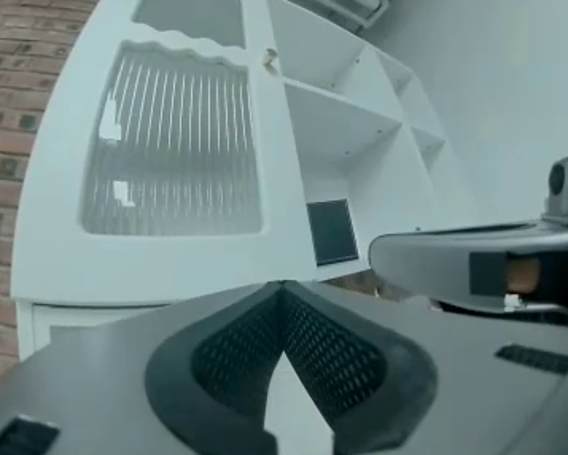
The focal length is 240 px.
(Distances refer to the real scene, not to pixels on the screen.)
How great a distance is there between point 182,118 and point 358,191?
57.1 cm

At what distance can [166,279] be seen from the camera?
208mm

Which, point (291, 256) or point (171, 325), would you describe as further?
point (291, 256)

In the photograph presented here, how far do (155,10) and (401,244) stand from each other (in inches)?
17.36

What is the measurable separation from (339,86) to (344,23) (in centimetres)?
91.3

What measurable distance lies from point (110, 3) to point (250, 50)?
230 mm

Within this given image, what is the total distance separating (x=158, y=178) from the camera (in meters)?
0.226

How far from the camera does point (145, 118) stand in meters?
0.225

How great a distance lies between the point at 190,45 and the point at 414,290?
370 millimetres

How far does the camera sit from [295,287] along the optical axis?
111mm

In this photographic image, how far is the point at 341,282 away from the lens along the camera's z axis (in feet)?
2.298

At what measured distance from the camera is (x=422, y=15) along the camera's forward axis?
0.881 meters

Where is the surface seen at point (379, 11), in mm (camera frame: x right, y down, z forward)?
(561, -1167, 941)

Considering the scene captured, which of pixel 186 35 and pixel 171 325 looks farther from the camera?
pixel 186 35

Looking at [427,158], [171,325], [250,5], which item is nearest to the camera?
[171,325]

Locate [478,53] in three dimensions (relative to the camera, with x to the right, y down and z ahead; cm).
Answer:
(91.2, -73.0, 72.9)

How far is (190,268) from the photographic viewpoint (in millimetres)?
221

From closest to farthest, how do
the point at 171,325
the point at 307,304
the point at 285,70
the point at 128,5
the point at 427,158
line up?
the point at 171,325
the point at 307,304
the point at 128,5
the point at 285,70
the point at 427,158

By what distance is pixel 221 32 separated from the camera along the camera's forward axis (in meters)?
0.301

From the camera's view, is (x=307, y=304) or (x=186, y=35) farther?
(x=186, y=35)

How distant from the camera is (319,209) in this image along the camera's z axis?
1.496ft

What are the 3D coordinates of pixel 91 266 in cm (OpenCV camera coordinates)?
(-16.0, 4.1, 17.5)

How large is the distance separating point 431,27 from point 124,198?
5.014 ft
